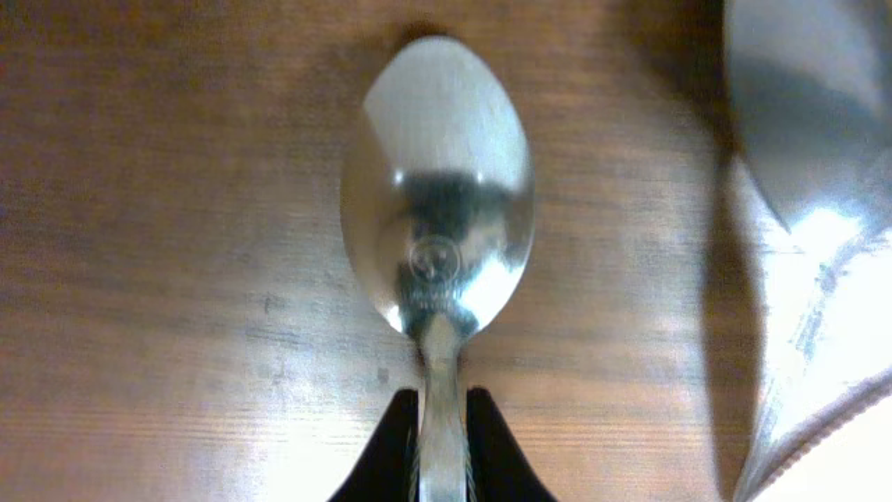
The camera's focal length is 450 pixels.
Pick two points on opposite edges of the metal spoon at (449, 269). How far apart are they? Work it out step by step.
Physical span ≈ 3.0 cm
Edge pixels: (354, 269), (523, 269)
Span in the image = 523 − 354 = 169 px
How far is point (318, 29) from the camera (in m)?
0.07
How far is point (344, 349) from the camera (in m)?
0.10
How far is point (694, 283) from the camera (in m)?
0.09
